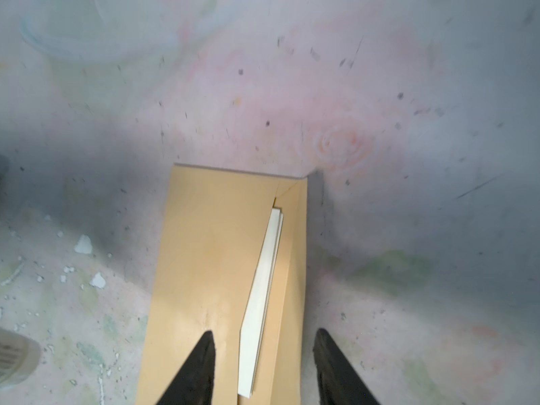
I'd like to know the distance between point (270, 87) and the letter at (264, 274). 13.8cm
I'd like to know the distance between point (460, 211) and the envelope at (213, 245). 17.4cm
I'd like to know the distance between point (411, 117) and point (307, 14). 11.1cm
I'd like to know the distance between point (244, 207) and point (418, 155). 12.7cm
